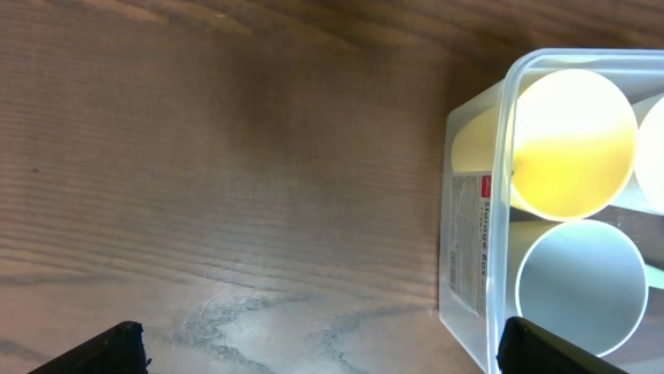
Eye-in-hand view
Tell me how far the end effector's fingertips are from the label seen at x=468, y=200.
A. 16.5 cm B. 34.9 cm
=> A. 16.5 cm
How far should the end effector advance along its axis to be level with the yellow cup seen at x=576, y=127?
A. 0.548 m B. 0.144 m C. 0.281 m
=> B. 0.144 m
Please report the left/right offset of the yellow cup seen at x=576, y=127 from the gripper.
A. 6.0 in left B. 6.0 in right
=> B. 6.0 in right
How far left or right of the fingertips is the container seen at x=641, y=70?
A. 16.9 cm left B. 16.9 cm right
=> B. 16.9 cm right
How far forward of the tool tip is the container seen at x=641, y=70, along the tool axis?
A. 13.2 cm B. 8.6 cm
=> A. 13.2 cm
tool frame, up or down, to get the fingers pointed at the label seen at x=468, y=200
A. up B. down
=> B. down
